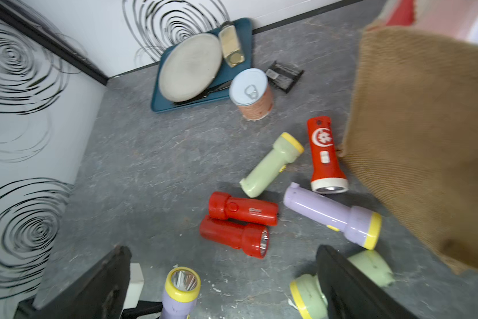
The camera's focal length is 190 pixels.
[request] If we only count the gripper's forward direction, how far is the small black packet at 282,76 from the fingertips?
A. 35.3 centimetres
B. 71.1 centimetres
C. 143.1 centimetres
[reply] A.
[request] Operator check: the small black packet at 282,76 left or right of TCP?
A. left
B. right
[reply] B.
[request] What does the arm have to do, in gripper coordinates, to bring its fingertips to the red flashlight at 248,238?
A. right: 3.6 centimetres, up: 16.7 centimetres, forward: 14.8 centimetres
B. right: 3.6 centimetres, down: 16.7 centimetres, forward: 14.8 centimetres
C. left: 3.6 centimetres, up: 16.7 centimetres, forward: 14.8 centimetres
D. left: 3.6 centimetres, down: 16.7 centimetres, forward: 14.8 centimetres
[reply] B.
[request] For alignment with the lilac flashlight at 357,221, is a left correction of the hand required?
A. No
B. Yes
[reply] A.
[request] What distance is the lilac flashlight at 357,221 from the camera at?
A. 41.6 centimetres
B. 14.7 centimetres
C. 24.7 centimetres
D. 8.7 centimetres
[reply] C.
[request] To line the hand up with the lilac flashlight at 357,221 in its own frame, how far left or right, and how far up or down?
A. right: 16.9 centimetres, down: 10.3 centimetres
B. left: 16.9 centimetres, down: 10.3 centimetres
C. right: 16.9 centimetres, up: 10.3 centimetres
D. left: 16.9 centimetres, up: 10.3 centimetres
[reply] A.
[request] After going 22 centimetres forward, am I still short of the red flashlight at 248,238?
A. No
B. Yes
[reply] A.
